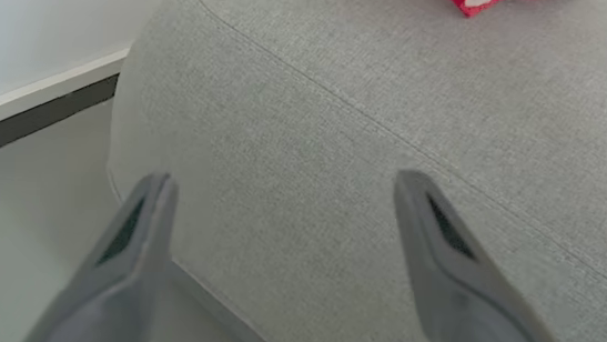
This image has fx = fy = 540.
Prompt: Give a pixel on the grey seat, and its distance along the optical axis in inches.
Response: (x=505, y=142), 13 inches

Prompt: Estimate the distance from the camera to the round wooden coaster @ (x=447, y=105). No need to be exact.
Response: not visible

